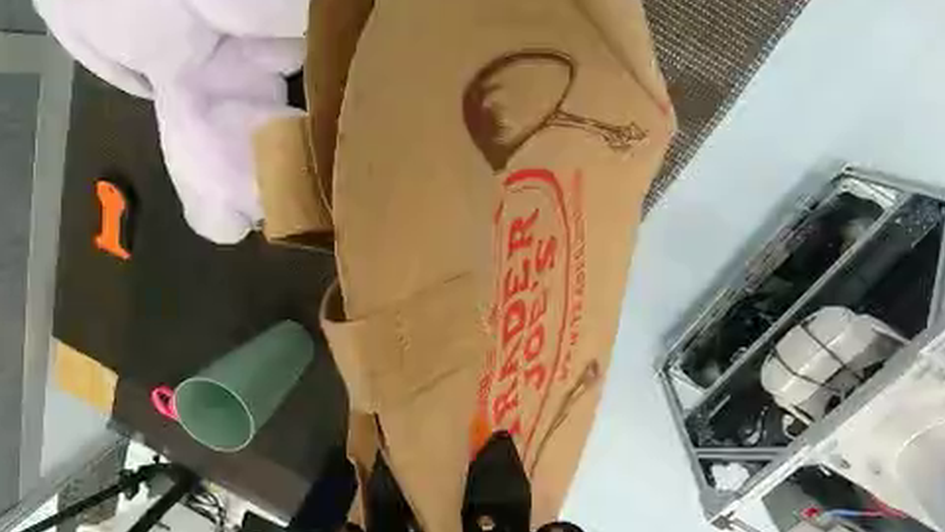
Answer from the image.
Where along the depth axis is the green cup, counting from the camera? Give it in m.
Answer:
0.538 metres
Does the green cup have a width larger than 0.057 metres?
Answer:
Yep
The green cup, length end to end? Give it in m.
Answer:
0.169 metres
